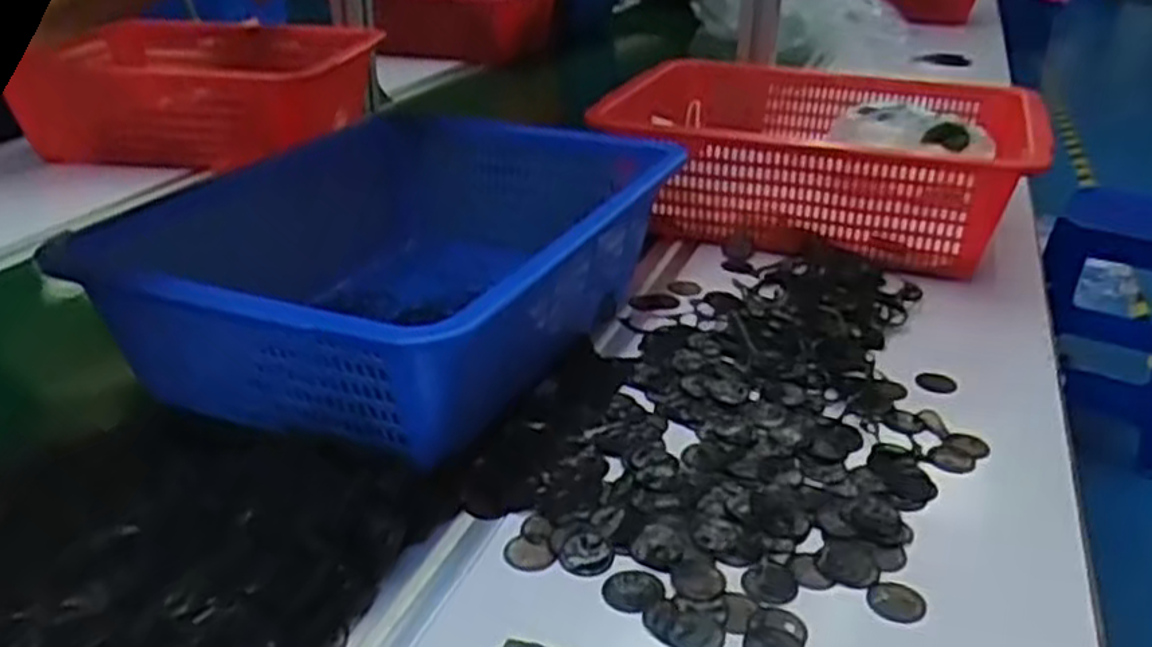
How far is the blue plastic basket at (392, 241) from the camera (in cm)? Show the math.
Opposite edges: (130, 368), (687, 155)
Actual size ≈ 43.2 cm
Apparent size = √((687 − 130)² + (368 − 155)²) = 596 px
Focal length ≈ 960 px
Depth = focal length × actual size / apparent size = 960 × 43.2 / 596 = 69.6 cm
